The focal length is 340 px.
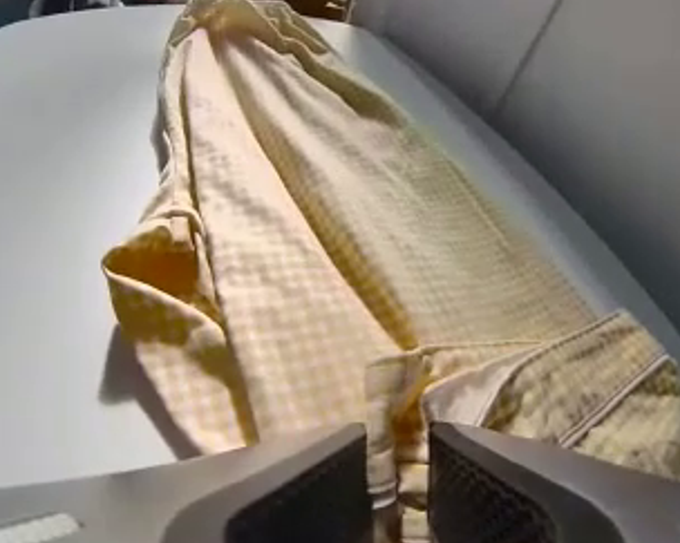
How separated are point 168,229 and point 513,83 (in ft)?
1.422

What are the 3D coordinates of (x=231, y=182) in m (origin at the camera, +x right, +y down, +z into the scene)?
(-0.057, -0.046, 0.173)

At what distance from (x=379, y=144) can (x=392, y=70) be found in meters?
0.231

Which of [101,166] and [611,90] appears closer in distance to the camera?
[101,166]

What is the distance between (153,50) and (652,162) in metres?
0.533

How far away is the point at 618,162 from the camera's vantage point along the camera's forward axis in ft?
0.922

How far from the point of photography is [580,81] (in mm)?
290

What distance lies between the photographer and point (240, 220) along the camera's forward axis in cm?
16.1

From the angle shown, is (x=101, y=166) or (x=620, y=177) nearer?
(x=101, y=166)

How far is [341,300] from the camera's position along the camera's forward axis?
0.145m

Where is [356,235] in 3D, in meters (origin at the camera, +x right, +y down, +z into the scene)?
(0.008, -0.018, 0.166)

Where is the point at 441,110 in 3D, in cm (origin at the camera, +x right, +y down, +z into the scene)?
(11.3, -18.7, 35.1)

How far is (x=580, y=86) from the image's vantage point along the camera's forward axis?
292 mm

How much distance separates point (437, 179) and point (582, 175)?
23.4 centimetres

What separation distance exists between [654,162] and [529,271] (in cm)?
23.3

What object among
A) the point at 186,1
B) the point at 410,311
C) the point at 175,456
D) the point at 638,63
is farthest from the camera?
the point at 186,1

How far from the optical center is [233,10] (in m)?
0.287

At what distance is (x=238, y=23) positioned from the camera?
29.0 cm

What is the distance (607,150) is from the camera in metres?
0.288

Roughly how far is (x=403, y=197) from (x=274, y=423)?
0.153 m

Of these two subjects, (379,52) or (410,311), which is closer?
(410,311)

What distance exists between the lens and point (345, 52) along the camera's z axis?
1.316ft

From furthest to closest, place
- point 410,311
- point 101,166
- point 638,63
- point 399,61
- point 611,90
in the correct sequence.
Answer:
1. point 399,61
2. point 611,90
3. point 638,63
4. point 101,166
5. point 410,311
